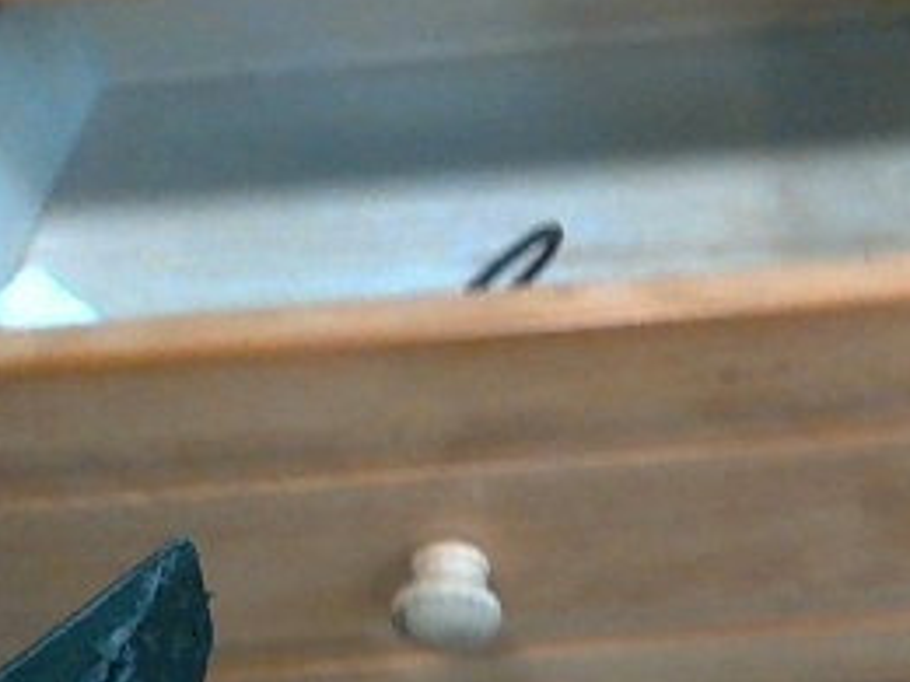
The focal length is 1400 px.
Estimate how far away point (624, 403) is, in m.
0.297
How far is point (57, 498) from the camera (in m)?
0.310
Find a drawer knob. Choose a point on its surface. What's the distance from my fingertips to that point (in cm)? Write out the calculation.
Where the fingertips would meet: at (751, 575), depth ≈ 10.0 cm
Drawer knob: at (449, 610), depth ≈ 31.9 cm
Ahead = object depth - fingertip depth = 31.9 - 10.0 = 21.9 cm
Right of the fingertips ≈ -5.2 cm
Down from the fingertips ≈ 5.7 cm
Distance = √(ahead² + right² + down²) = √(21.9² + (-5.2)² + 5.7²) = 23.2 cm
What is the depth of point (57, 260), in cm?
48.1
